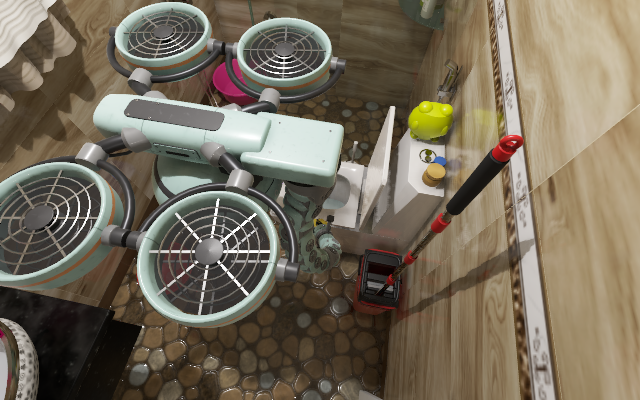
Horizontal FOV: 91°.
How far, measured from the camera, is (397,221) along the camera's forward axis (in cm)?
131.4

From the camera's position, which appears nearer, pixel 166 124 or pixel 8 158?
pixel 166 124

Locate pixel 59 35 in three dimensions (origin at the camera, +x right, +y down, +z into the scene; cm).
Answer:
(-86.8, -54.8, 105.2)

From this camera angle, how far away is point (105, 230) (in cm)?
56.4

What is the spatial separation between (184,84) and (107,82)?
2.146 ft

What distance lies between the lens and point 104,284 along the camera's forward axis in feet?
5.387

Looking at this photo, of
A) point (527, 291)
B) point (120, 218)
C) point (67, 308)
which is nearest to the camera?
point (527, 291)

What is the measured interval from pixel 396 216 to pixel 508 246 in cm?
64.5

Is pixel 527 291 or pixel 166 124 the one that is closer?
pixel 527 291

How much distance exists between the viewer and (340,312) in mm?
1719

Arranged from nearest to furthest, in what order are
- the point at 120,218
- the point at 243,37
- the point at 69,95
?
the point at 120,218 < the point at 243,37 < the point at 69,95

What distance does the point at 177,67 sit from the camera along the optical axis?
77.9 centimetres

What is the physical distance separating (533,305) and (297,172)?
47.8 centimetres

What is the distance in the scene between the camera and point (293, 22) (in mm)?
833

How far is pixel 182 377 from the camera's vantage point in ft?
5.135

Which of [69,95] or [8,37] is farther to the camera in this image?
[69,95]

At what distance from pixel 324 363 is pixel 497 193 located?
4.197ft

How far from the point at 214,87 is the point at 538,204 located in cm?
241.0

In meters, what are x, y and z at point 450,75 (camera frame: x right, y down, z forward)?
(0.469, -0.448, 1.135)

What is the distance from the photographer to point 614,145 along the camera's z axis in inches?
16.63

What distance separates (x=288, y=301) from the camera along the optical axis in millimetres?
1741

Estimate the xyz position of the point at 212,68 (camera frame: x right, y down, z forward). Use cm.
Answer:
(-80.7, -98.7, 237.0)

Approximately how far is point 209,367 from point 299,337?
18.47 inches
